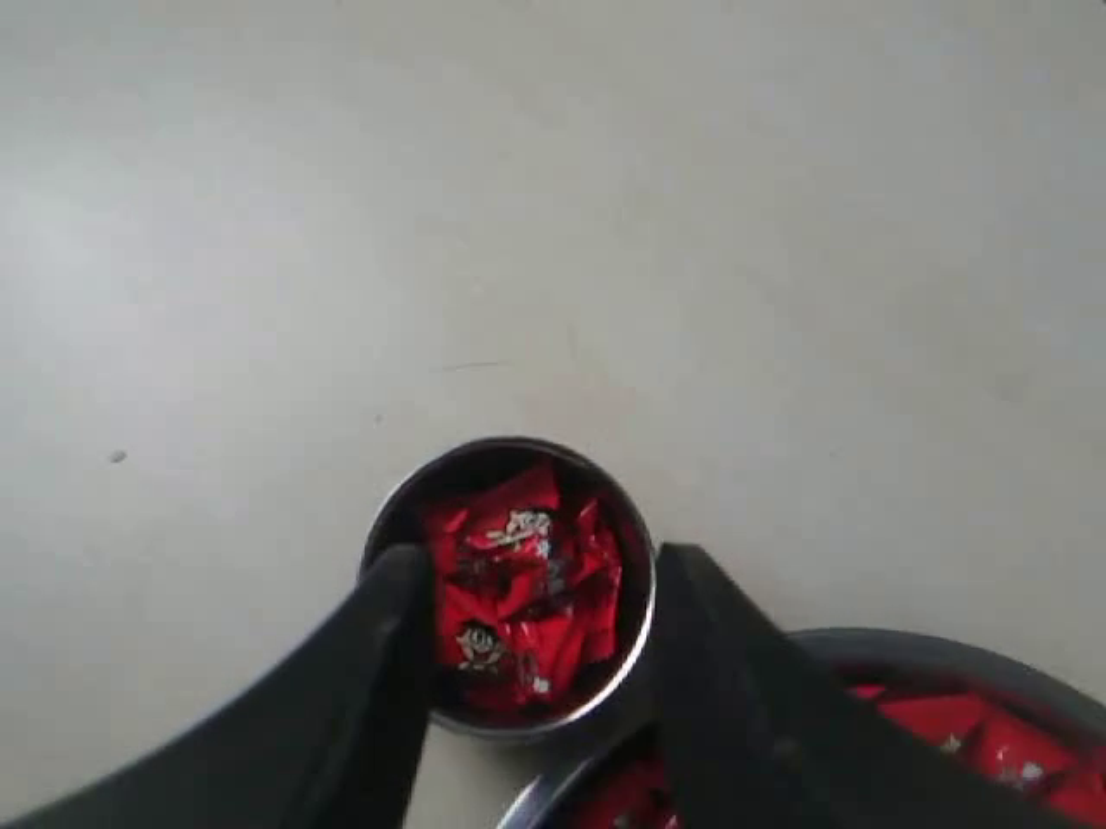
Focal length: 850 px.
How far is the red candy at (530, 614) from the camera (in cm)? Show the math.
Physical span ≈ 4.9 cm
Edges: (508, 481), (545, 701)
Span in the image = √((545 − 508)² + (701 − 481)²) = 223 px
Distance from the camera = focal length × physical span / span in the image = 850 × 4.9 / 223 = 18.7 cm
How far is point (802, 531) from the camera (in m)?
0.272
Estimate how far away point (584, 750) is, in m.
0.216
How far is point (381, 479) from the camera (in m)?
0.269
